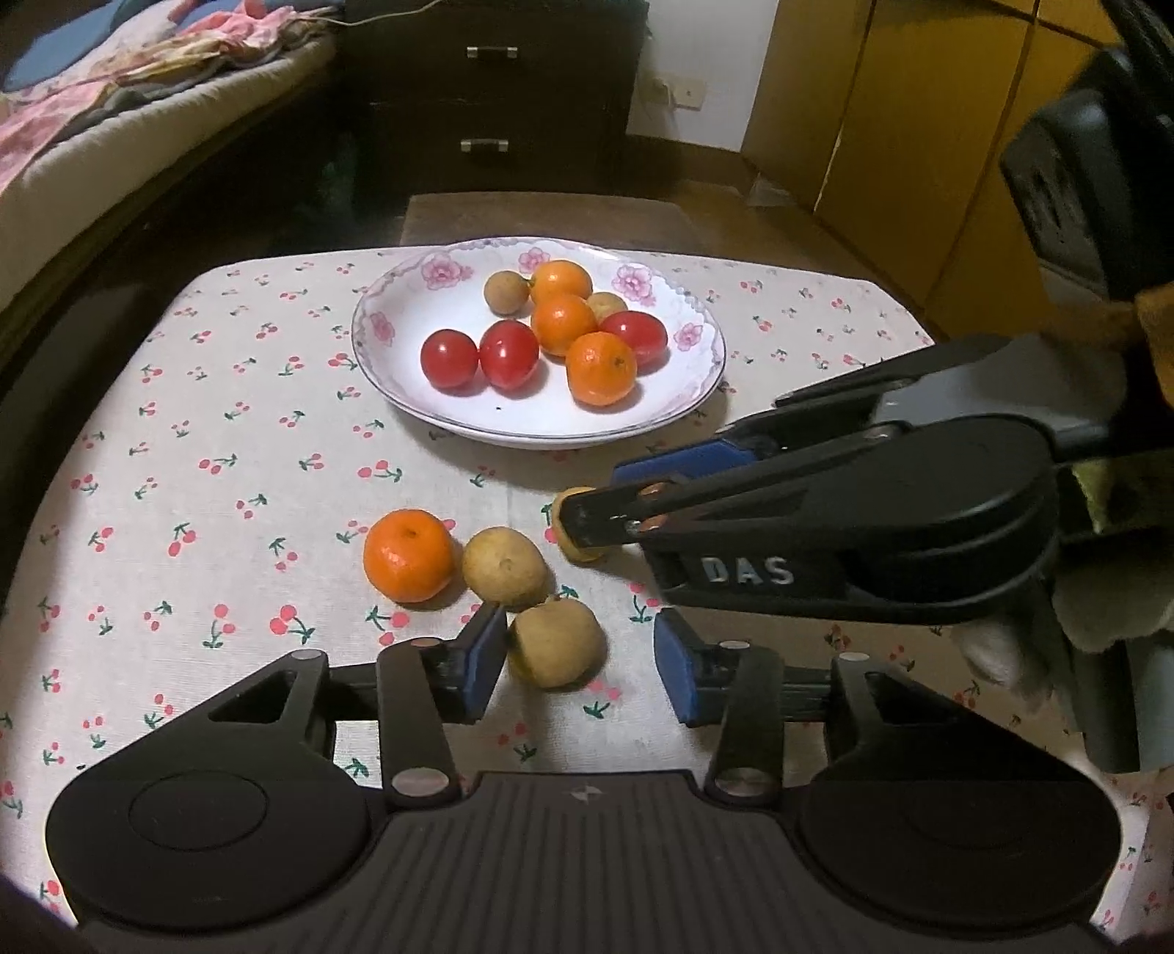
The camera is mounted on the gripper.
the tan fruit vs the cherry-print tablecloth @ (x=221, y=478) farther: cherry-print tablecloth
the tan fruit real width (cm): 2.7
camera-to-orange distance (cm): 17.2
